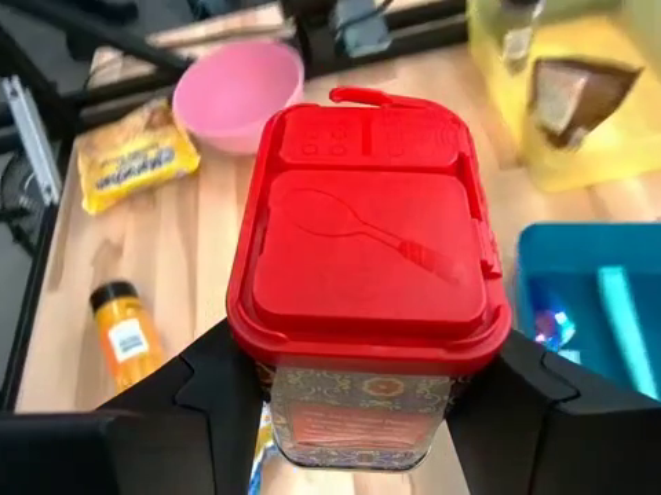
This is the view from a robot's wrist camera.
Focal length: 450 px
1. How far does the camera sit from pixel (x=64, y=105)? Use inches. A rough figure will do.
22 inches or so.
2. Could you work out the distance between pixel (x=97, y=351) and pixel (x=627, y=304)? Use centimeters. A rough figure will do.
Just about 48 centimeters.
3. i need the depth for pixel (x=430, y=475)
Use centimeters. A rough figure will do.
Close to 34 centimeters.
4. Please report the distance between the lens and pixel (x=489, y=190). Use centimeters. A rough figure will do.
Somewhere near 46 centimeters.
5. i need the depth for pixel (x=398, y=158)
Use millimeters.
90 millimeters from the camera.
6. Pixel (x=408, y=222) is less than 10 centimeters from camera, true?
Yes.
